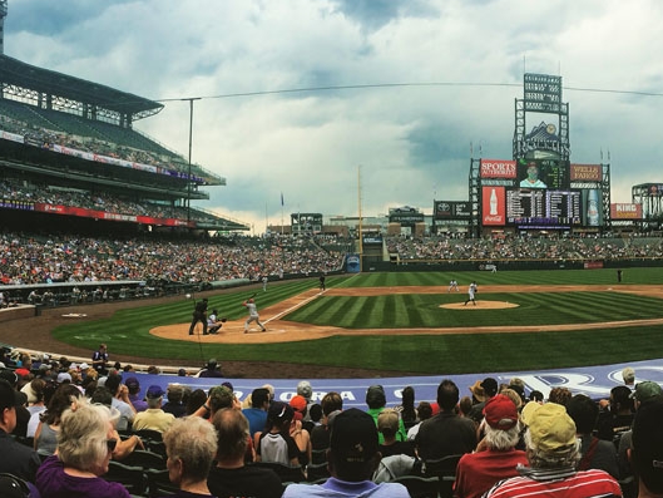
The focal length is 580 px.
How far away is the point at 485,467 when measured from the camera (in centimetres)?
443

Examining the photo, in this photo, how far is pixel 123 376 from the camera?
1690 cm

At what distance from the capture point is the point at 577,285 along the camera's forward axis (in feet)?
151

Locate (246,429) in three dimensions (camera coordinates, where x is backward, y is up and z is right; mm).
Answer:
(-4817, -1422, -631)

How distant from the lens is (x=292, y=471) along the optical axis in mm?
6107

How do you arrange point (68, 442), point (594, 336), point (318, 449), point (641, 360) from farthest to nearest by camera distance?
point (594, 336), point (641, 360), point (318, 449), point (68, 442)

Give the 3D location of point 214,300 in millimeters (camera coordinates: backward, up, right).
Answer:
(-44737, -3731, -8087)

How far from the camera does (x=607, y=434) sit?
6432 millimetres

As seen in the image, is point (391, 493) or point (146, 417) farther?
point (146, 417)

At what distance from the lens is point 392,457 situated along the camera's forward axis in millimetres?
5615

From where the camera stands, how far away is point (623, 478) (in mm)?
4961

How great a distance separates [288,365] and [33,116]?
66933 millimetres

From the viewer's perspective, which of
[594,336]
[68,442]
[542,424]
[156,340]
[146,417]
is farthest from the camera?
[156,340]

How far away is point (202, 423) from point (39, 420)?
4.87 m

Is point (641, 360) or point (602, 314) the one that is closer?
point (641, 360)

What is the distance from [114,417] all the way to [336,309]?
91.0 feet

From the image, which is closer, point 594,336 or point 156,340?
point 594,336

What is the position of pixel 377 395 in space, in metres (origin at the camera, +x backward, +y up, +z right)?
(-8.05, -2.01, 0.68)

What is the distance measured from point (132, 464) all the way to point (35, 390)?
4628 mm

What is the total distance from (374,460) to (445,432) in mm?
3012

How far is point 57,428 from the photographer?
705 centimetres

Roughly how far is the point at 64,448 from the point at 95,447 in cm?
19

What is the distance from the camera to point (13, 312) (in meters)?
36.6
